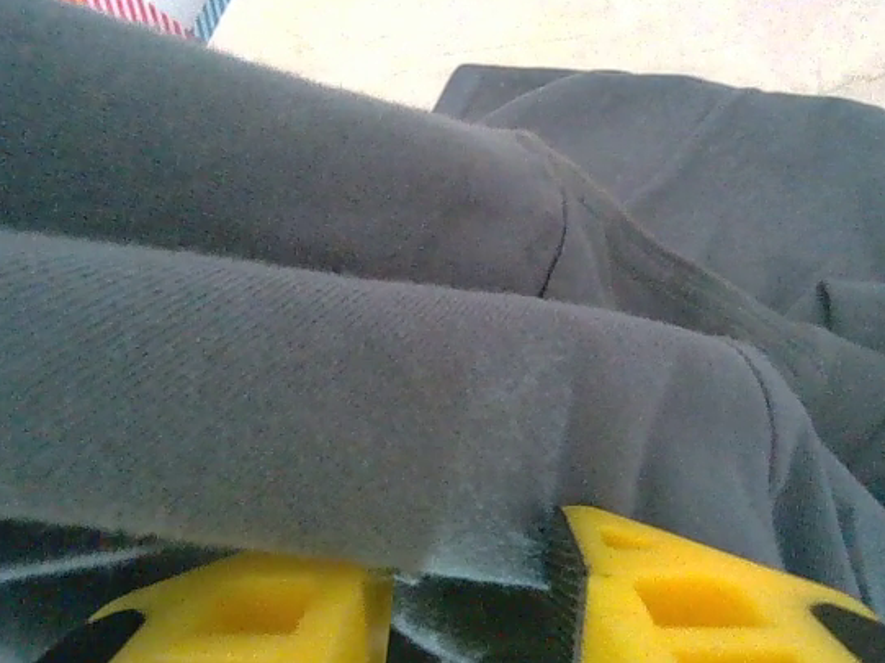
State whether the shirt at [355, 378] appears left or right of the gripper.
From what I can see, left.

